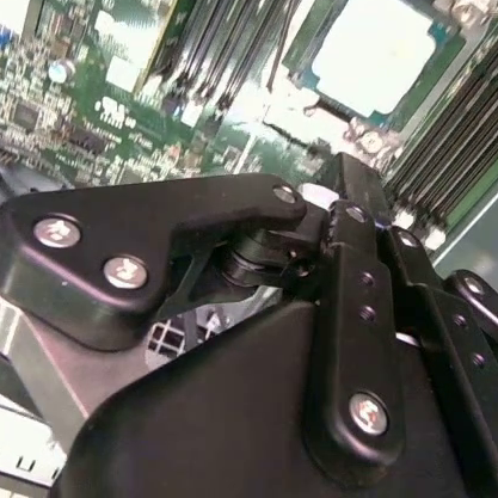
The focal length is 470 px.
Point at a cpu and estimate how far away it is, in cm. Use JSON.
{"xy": [374, 42], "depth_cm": 20.4}
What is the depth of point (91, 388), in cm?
6.2
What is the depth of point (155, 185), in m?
0.092
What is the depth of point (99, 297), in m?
0.063
